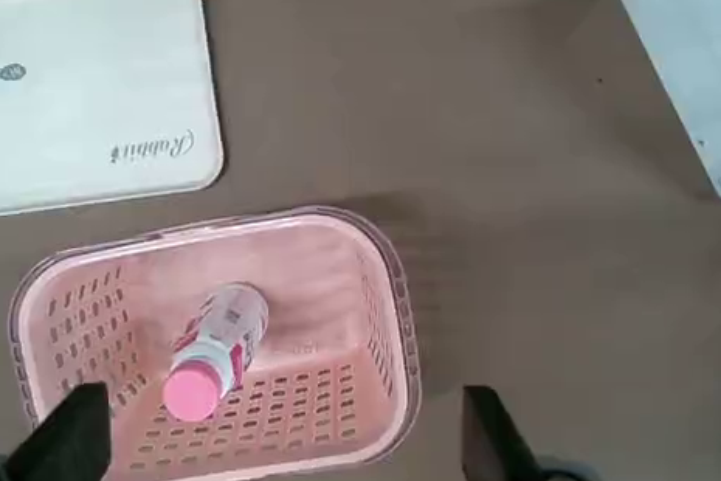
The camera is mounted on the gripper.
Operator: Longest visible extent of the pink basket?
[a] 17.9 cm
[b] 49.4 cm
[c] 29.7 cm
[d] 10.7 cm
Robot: c
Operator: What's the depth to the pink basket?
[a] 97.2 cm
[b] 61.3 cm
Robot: b
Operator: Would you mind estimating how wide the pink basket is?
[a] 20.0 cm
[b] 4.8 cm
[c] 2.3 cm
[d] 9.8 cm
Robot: a
